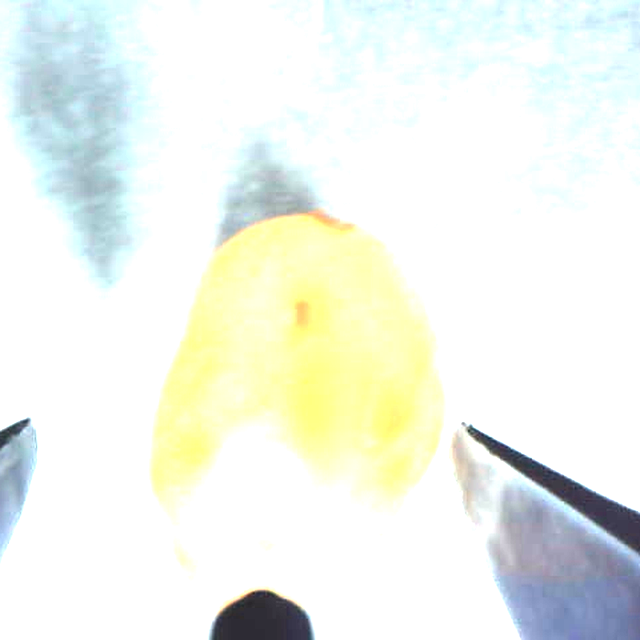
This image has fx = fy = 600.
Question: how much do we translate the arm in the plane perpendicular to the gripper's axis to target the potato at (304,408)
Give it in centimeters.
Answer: right by 1.0 cm / up by 1.2 cm

